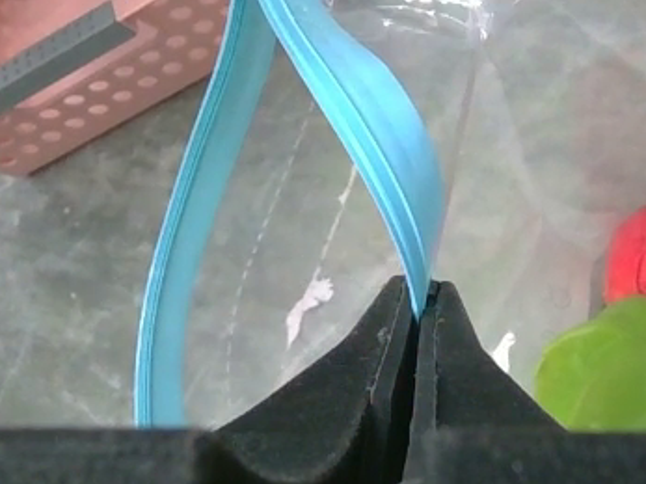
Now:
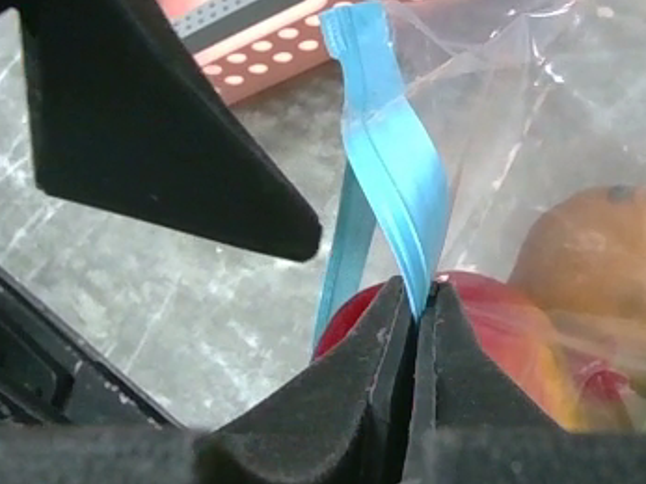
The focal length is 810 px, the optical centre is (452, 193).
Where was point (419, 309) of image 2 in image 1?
on the gripper
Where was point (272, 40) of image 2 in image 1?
[107, 78]
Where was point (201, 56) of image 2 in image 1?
[35, 100]
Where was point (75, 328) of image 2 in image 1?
out of view
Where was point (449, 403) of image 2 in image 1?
on the gripper
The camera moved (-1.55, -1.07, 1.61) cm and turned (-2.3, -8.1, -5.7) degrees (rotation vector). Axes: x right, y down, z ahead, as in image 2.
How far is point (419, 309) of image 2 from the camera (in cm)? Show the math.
Match in image 1: it moves with the camera, so can't triangulate
Depth ≈ 12.3 cm
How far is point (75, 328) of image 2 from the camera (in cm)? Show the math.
Match in image 1: out of view, so can't triangulate
Depth ≈ 43.6 cm
